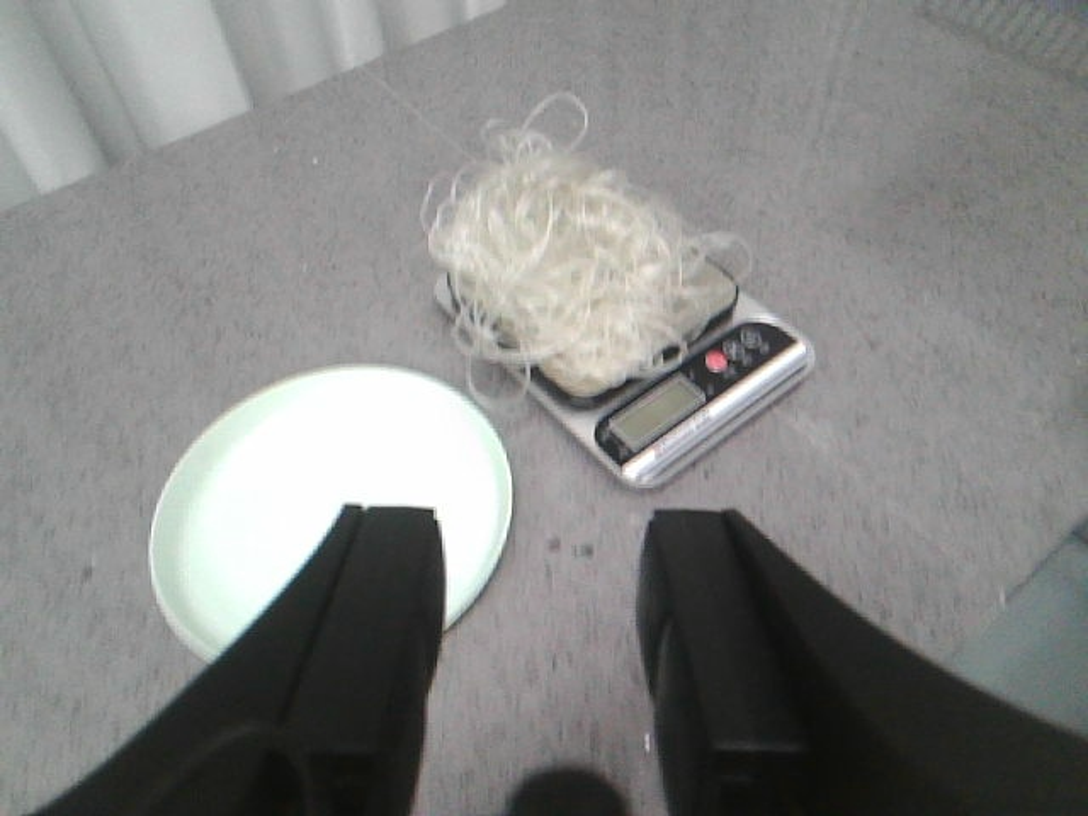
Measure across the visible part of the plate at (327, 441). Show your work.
Actual size ~ 18.4 cm
Opposite edges: (151, 529), (510, 480)
Apparent size = sqrt((510 - 151)**2 + (529 - 480)**2) = 362 px
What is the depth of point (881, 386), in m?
0.49
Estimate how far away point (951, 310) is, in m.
0.53
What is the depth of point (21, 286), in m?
0.57
